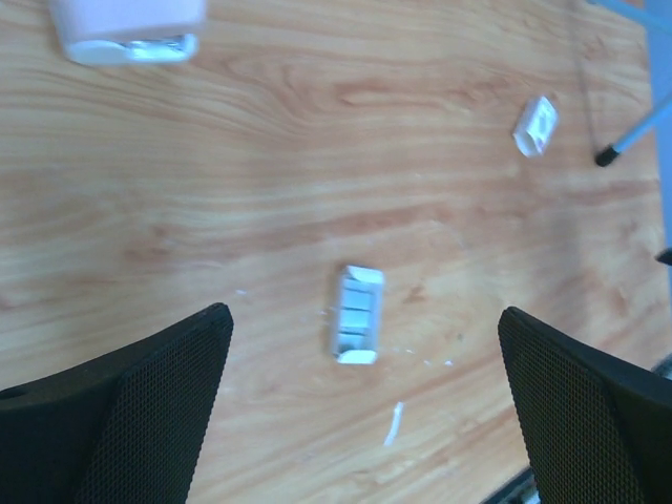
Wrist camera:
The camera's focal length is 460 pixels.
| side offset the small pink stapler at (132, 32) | Left by 11.1 cm. |
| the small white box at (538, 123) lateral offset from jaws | Right by 16.4 cm. |
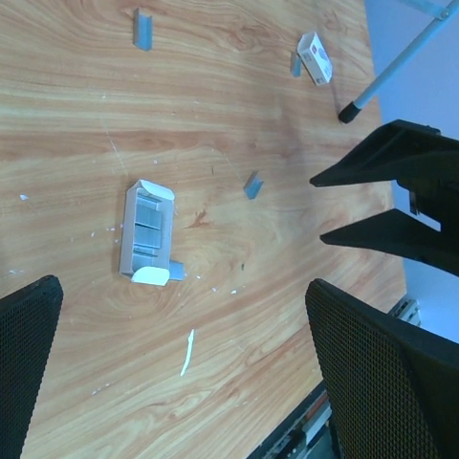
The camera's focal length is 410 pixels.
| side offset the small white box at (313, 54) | Right by 14.1 cm. |
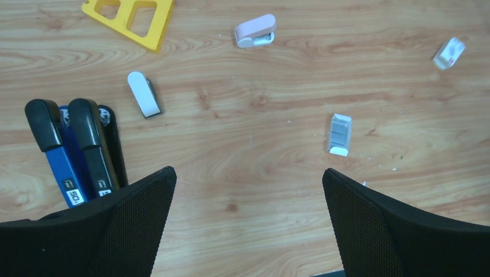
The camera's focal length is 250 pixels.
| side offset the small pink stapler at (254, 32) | Right by 0.3 cm. |
